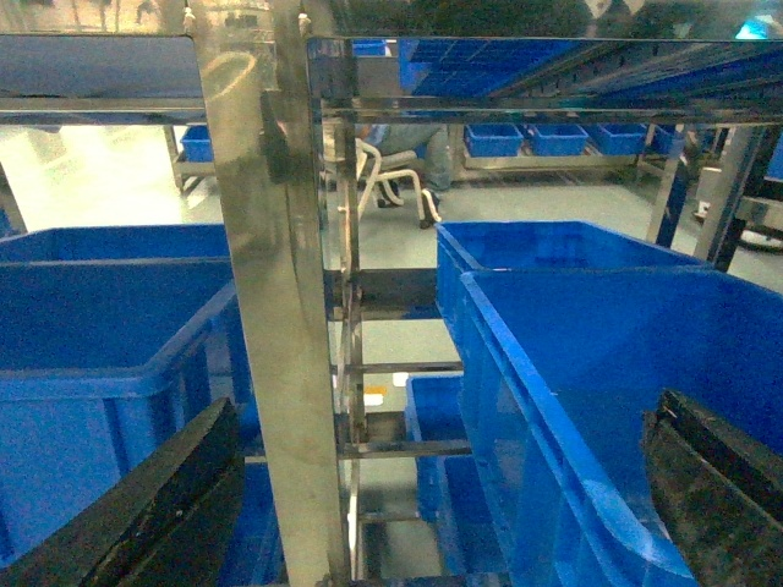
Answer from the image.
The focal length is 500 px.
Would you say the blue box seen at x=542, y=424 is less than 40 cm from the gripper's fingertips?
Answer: yes
